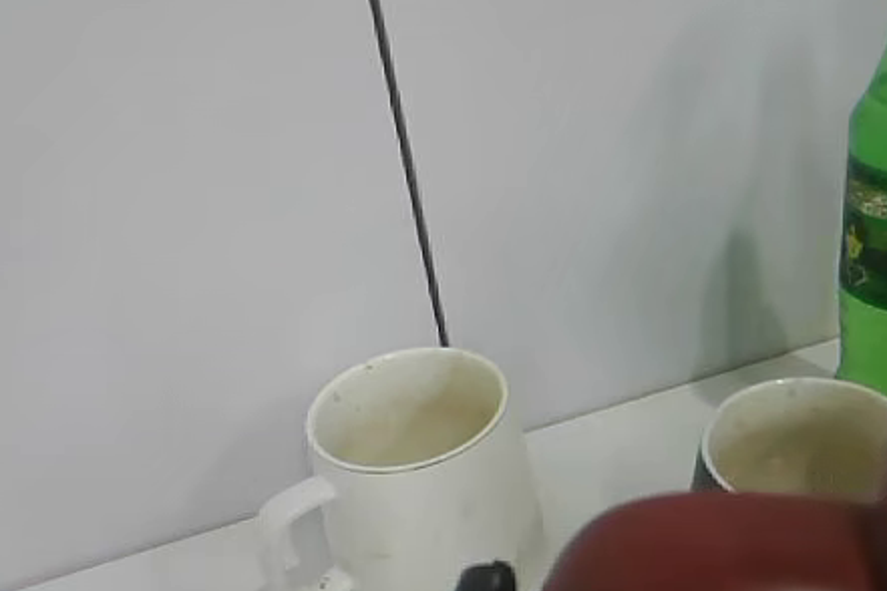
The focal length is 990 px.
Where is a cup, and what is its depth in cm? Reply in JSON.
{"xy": [421, 491], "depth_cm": 36.5}
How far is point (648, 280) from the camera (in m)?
0.490
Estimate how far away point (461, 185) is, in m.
0.431
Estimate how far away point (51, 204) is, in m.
0.378
